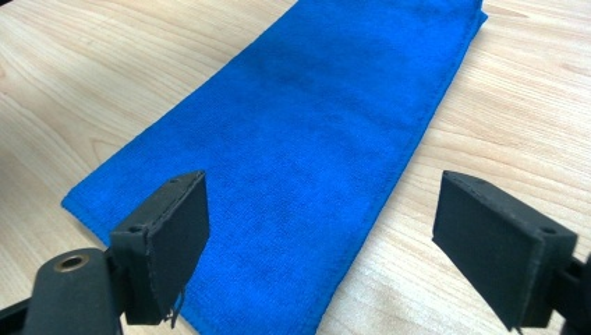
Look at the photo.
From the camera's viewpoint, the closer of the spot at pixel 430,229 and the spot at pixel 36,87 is the spot at pixel 430,229.
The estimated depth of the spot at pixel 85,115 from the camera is 22.9 centimetres.
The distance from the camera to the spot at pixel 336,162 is 17.6 centimetres.
